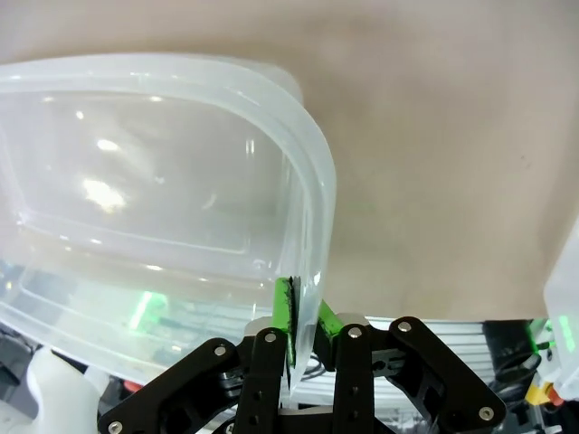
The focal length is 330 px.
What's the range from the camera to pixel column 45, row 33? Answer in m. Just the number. 0.156
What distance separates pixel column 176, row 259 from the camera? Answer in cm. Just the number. 24.3
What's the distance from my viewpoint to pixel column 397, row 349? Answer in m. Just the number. 0.104
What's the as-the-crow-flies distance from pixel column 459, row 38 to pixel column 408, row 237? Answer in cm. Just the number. 13.1
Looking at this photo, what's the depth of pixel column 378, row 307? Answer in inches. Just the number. 10.0
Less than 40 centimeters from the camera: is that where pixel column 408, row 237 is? yes
